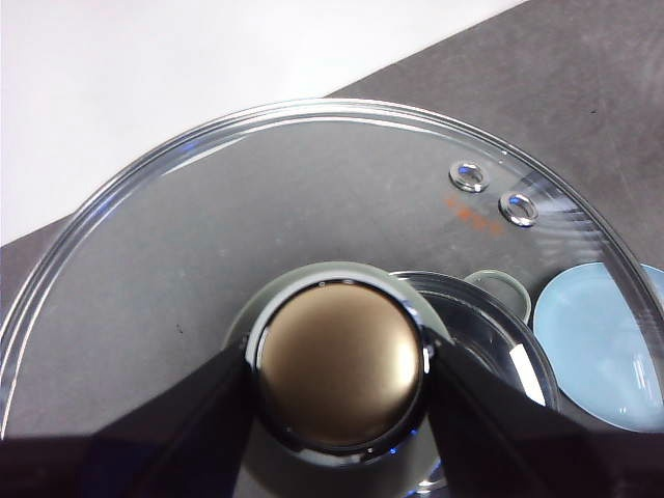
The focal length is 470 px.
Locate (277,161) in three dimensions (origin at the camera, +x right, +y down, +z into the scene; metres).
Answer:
(-0.085, -0.121, 0.643)

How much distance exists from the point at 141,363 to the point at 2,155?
355 millimetres

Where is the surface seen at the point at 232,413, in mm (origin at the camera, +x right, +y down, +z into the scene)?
(-23, 35, 102)

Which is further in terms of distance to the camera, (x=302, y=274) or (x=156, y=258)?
(x=156, y=258)

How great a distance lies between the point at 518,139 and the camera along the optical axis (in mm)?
718

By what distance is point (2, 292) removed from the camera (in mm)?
663

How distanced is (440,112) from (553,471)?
0.760 meters

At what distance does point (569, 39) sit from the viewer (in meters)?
0.822

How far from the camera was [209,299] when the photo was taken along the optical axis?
1.974 feet

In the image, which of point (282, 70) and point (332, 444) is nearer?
point (332, 444)

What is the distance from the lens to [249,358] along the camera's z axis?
112 mm

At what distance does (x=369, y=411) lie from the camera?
0.101m

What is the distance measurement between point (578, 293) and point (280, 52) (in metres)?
0.547

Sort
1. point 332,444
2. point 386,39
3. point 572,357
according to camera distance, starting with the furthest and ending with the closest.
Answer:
point 386,39 → point 572,357 → point 332,444

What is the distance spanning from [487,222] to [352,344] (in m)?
0.573

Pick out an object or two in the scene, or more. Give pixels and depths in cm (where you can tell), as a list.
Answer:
- glass lid (260, 208)
- plate (602, 341): 53.9 cm

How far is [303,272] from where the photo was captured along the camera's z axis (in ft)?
0.381

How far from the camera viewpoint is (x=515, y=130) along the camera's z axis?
0.729 metres
